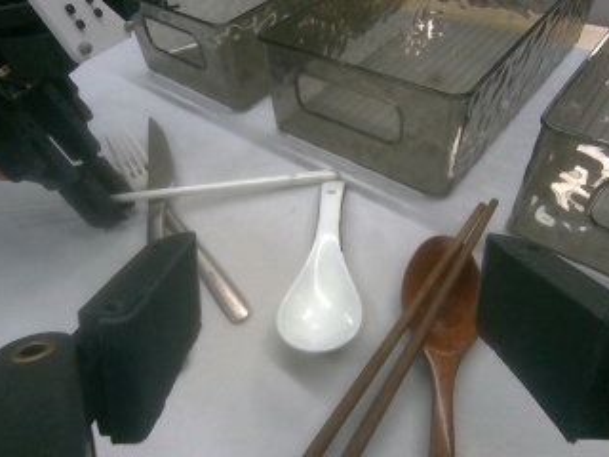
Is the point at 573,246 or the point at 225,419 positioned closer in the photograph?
the point at 225,419

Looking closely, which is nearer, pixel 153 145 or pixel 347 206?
pixel 347 206

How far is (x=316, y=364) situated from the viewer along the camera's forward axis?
207 millimetres

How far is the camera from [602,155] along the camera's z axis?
18.1 cm

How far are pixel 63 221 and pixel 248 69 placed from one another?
185 millimetres

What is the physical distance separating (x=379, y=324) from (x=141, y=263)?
160mm

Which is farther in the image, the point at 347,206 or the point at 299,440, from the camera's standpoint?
the point at 347,206

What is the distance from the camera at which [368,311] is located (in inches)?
8.79

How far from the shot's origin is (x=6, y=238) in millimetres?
289

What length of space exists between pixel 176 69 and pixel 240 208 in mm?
186

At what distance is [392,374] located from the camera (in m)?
0.183

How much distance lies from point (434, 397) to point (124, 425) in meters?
0.148

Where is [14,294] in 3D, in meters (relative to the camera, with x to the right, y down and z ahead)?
(-0.182, 0.041, 0.256)

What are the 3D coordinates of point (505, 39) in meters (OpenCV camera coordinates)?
(0.190, -0.180, 0.392)

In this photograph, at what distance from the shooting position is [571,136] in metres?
0.185

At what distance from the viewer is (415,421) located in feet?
0.605

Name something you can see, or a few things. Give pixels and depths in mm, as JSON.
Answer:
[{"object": "soup spoon", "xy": [320, 294], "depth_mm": 218}]

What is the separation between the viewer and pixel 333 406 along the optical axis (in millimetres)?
192
